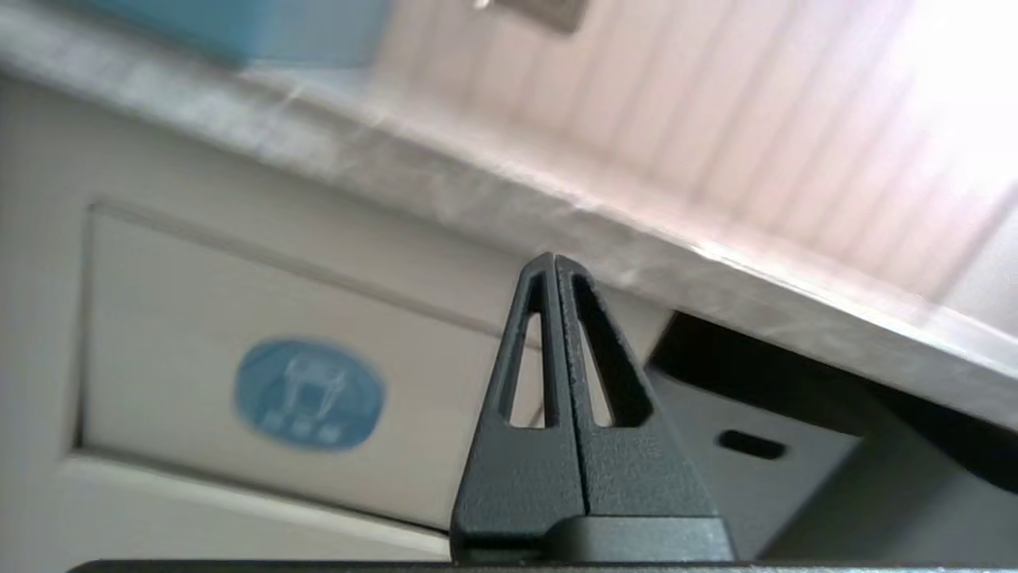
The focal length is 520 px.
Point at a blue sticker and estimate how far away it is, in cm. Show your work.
Pixel: (308, 392)
Edge pixels: (237, 376), (380, 412)
Size in the image = sqrt((380 - 237)^2 + (412 - 376)^2) = 147 px
Physical size: about 9.6 cm
Distance = focal length * physical size / size in the image = 520 * 9.6 / 147 = 34.0 cm
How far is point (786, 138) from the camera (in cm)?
80.1
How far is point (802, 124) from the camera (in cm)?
79.3
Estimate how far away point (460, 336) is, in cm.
33.8
